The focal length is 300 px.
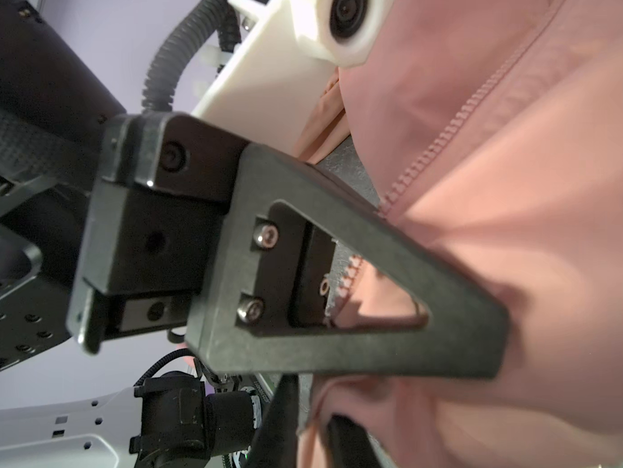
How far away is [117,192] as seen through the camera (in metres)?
0.080

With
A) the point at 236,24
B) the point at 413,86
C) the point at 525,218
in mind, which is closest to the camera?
the point at 525,218

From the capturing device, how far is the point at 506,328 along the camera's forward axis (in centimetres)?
6.2

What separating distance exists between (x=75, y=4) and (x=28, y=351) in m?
0.551

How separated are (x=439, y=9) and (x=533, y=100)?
6.97 inches

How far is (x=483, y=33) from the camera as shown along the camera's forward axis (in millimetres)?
182

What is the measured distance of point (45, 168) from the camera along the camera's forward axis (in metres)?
0.099

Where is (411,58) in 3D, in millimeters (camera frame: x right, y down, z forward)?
(67, -111, 196)

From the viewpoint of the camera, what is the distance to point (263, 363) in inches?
3.49

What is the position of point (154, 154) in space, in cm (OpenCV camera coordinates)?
(-4.0, -1.9, 7.6)

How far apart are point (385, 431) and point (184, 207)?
7.6 centimetres

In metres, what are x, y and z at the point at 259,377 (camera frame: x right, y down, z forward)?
(-0.070, 0.178, 0.416)

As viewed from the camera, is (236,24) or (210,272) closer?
(210,272)

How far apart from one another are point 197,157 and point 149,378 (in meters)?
0.376

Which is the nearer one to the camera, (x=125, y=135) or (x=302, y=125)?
(x=125, y=135)

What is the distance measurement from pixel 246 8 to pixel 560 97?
10.1cm

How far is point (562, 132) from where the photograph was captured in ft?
0.182

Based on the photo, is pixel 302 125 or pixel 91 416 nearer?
pixel 302 125

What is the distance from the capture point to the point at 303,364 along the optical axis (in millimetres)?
84

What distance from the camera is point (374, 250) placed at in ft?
0.248

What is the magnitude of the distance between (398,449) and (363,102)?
0.207m

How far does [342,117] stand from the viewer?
1.127ft

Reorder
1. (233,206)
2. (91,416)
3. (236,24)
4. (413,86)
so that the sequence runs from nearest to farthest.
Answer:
(233,206), (236,24), (413,86), (91,416)
